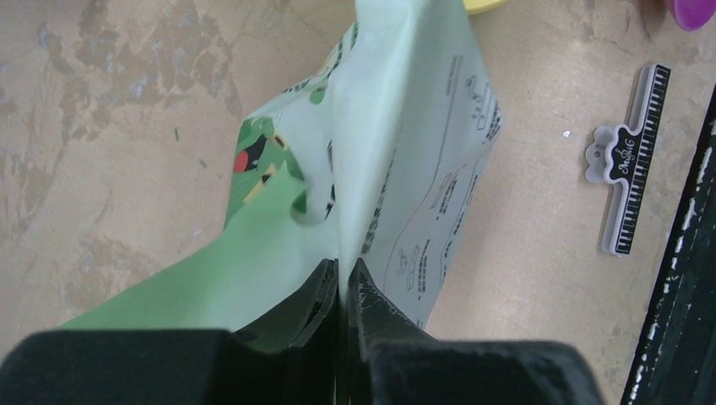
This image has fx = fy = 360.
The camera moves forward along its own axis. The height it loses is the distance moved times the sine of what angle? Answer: 84°.
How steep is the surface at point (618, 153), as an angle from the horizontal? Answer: 22°.
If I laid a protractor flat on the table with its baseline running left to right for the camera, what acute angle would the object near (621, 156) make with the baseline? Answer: 79°.
